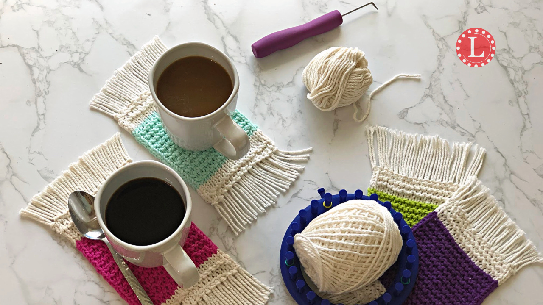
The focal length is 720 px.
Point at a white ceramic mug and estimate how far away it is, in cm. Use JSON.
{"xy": [164, 247], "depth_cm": 64.2}
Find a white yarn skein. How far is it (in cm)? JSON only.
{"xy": [341, 79], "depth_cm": 75.7}
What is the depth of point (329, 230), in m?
0.692
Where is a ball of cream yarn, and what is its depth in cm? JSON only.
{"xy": [349, 246], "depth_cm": 68.4}
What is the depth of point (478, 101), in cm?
80.6
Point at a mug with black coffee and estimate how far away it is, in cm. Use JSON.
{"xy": [149, 217], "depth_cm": 66.8}
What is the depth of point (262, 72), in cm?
80.7
